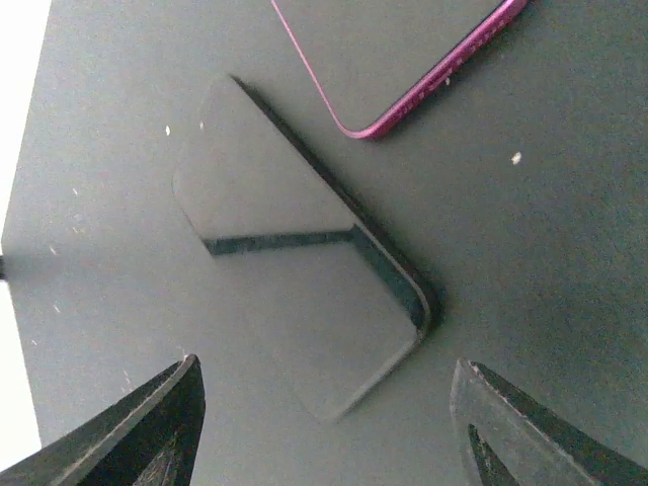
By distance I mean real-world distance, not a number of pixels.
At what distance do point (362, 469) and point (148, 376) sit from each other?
0.172m

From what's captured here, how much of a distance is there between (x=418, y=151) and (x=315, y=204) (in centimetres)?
4.6

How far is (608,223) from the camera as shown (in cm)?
9.3

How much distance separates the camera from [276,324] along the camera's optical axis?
6.76 inches

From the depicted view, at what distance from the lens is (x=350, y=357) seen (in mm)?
145

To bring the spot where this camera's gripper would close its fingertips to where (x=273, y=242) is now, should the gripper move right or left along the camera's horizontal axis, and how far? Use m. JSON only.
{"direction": "left", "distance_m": 0.022}

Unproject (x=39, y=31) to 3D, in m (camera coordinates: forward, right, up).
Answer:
(0.389, -0.282, 0.211)

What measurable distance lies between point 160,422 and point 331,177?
0.100 meters

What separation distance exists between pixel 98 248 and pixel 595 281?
322 millimetres

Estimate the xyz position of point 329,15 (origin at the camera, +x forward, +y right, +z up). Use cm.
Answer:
(13.8, 0.1, 8.0)

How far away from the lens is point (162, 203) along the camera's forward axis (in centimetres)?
23.6

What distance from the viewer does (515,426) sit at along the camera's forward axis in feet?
0.214

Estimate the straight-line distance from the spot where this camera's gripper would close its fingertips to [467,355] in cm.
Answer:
4.6

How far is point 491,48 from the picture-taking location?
0.109 m

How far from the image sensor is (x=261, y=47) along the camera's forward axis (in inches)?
6.77

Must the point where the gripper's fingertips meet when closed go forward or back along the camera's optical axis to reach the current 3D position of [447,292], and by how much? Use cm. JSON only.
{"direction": "forward", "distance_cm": 2.4}

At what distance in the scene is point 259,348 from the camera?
0.590 ft

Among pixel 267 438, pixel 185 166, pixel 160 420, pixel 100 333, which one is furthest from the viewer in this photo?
pixel 100 333

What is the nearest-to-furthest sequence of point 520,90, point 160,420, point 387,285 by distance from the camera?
1. point 160,420
2. point 520,90
3. point 387,285

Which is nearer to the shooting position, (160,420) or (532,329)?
(160,420)

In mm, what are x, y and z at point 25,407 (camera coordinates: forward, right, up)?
(500, -381, -206)

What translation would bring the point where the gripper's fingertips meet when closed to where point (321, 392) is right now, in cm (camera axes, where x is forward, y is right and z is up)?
(6.0, -0.2, -2.4)

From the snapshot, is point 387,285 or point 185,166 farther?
point 185,166

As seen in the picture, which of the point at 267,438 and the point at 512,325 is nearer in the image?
the point at 512,325

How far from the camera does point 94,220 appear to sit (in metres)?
0.310

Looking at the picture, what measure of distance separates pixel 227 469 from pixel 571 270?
0.186 meters

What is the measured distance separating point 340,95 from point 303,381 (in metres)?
0.110
